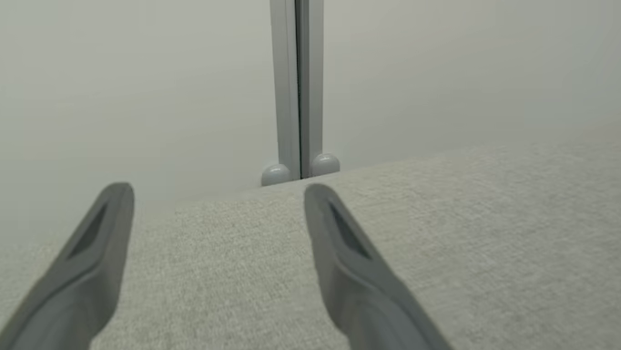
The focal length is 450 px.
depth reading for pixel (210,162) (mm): 530
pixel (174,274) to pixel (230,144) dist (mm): 337
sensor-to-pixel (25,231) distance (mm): 466
